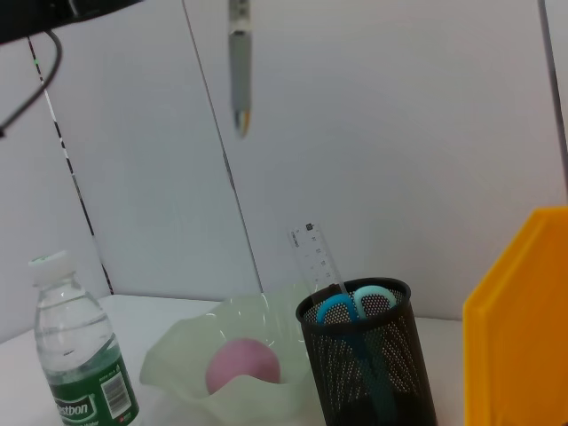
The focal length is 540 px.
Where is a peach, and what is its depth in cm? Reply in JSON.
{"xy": [241, 368], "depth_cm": 46.1}
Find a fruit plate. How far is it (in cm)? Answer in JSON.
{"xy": [177, 377], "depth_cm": 50.1}
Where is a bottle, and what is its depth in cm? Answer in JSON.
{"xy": [75, 355], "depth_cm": 42.4}
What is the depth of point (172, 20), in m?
0.674
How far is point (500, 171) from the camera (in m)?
0.473
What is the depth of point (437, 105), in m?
0.490
